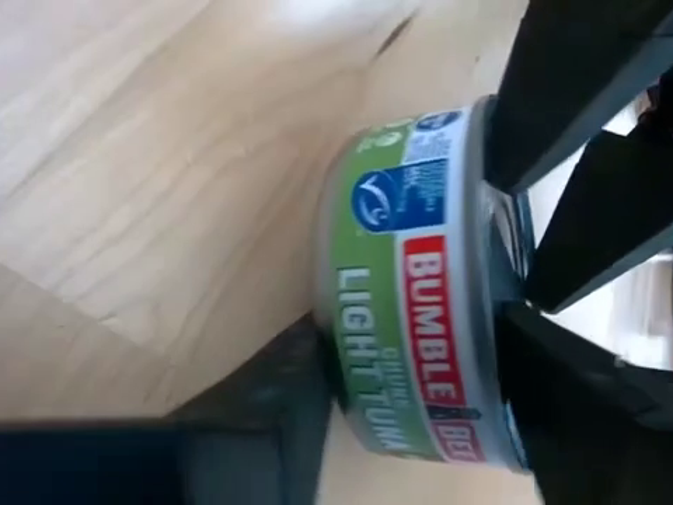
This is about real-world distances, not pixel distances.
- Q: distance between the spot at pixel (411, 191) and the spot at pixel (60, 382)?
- Straight line: 6.7 cm.
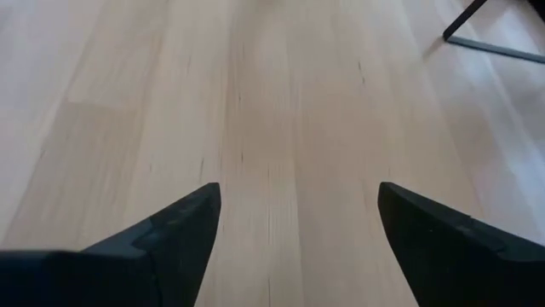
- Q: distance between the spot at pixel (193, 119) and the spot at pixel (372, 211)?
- Straight line: 12.8 cm.
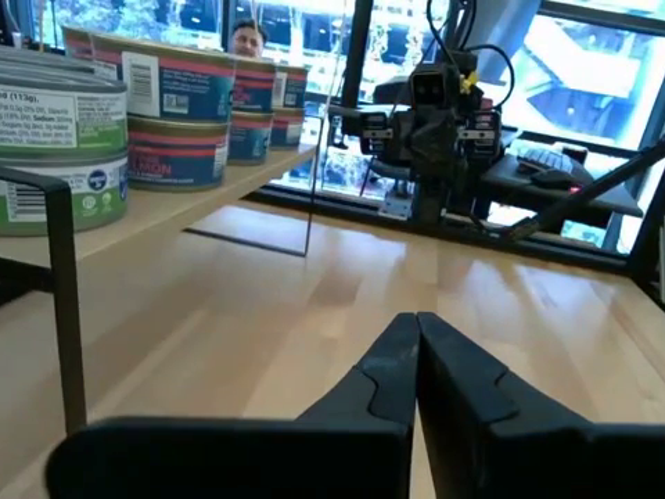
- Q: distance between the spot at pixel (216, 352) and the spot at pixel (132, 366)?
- Straight line: 6.1 cm.
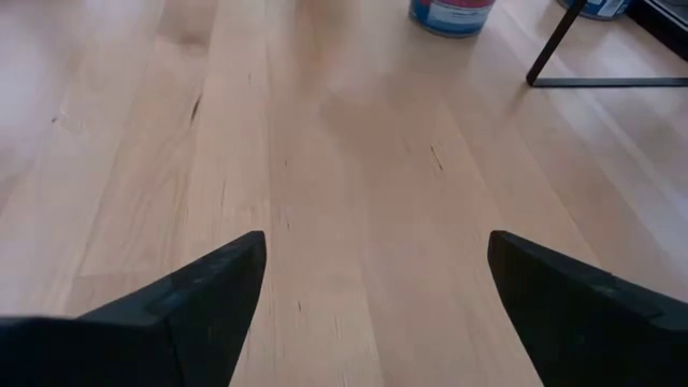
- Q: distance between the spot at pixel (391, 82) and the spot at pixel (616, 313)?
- Straight line: 25.9 cm.
